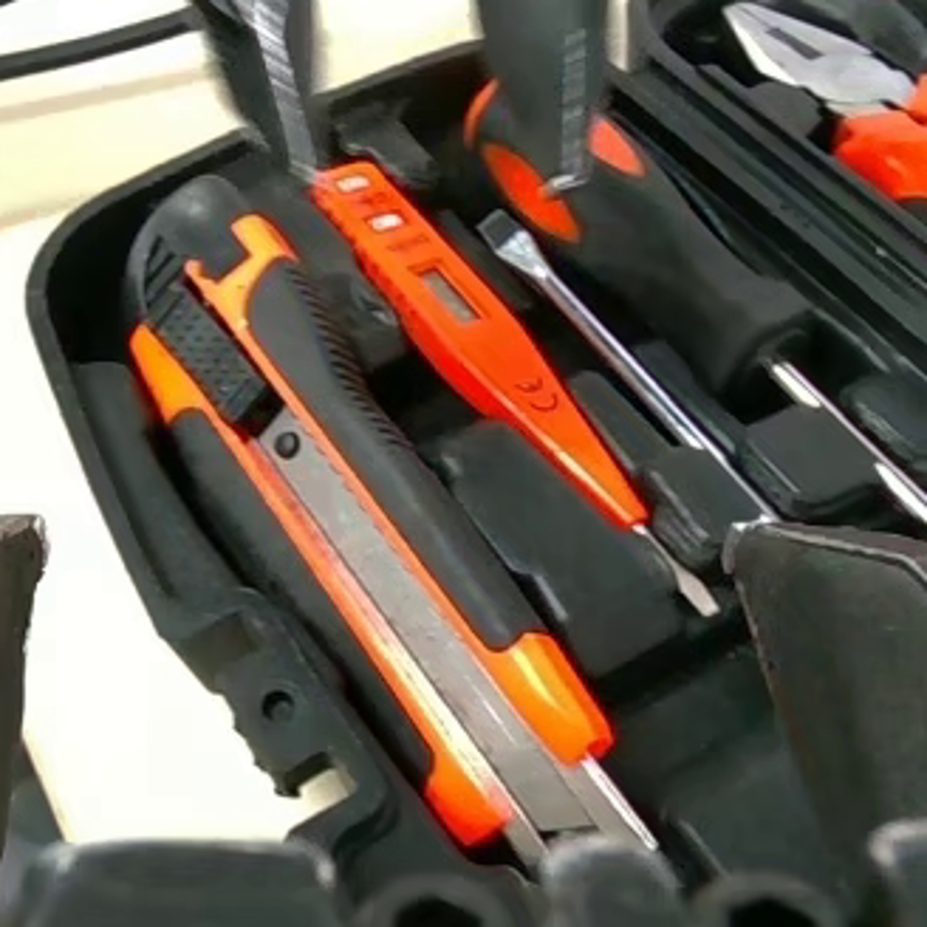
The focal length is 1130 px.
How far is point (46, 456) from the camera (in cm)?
23.1
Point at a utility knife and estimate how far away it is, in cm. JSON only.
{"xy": [368, 566], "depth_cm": 18.8}
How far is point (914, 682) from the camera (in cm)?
7.4
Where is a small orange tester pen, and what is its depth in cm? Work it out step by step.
Position in the image: (459, 343)
Edges: (446, 379), (516, 318)
Apparent span = √((516 - 446)² + (379 - 318)²) = 93 px
Physical span ≈ 1.9 cm
Distance from the camera = focal length × physical span / apparent span = 1130 × 1.9 / 93 = 23.1 cm
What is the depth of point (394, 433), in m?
0.201
